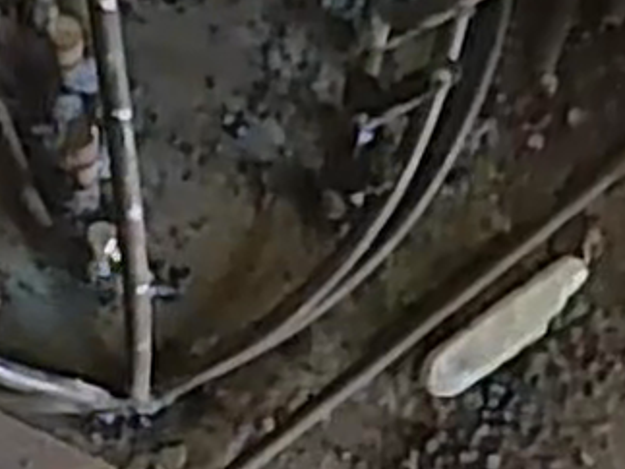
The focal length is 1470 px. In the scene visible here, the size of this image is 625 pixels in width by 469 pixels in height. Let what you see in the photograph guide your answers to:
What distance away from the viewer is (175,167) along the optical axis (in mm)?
349

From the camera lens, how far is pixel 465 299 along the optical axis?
1.198 feet

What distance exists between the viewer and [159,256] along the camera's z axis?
347 mm

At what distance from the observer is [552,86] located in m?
0.369

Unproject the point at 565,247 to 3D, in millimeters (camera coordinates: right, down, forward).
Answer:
(62, 3, 371)

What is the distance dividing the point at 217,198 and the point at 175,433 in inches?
2.23

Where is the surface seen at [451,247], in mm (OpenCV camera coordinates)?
(34, 3, 367)

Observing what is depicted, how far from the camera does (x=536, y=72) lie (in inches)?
14.52

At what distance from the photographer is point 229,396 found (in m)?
0.352

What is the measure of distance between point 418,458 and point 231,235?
0.234 ft

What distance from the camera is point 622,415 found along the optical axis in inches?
14.84

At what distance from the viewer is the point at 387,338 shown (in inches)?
14.23

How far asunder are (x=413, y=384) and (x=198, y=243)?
0.208ft

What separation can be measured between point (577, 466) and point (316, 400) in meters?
0.069

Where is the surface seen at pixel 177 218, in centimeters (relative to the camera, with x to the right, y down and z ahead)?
(-3.2, -0.4, 34.9)

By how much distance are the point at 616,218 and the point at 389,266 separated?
0.060 meters

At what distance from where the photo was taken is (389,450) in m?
0.361
